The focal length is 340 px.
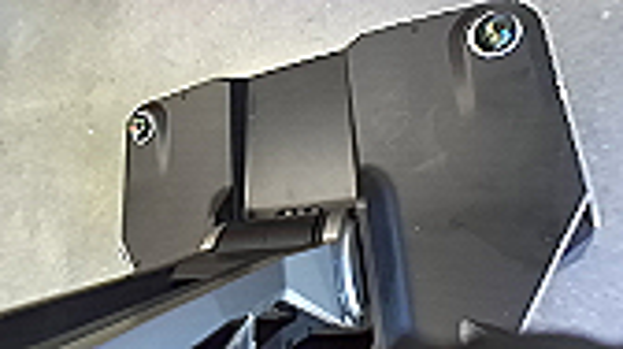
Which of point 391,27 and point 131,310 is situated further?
point 391,27

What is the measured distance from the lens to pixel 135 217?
0.563 meters

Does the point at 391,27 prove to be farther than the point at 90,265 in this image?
No

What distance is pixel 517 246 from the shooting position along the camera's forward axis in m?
0.350

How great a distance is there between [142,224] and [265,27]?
1.801 ft

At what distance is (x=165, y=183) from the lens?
547 millimetres

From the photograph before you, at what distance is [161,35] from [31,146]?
0.632 meters

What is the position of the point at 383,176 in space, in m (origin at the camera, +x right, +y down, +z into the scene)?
(0.089, 0.002, 0.410)

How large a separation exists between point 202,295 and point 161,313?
1.05 inches

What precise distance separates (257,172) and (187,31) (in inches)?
24.03

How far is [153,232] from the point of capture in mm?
541

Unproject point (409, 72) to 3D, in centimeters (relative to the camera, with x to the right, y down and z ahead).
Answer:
(12.5, -13.0, 42.4)

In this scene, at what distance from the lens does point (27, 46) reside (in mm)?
1160

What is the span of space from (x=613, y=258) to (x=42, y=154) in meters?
1.508

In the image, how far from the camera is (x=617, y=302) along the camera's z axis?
0.532 metres

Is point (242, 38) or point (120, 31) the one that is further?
point (120, 31)

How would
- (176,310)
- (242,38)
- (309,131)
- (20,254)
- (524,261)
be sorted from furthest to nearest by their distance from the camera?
(20,254), (242,38), (309,131), (524,261), (176,310)

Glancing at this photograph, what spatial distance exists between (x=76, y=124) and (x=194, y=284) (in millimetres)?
1103

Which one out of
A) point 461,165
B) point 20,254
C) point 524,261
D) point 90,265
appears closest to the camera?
point 524,261

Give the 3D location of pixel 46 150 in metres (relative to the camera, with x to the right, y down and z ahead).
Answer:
(-0.877, -0.082, 1.106)

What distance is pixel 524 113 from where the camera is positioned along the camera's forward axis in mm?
370

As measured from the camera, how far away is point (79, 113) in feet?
3.472

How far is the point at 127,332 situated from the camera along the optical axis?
14.2cm
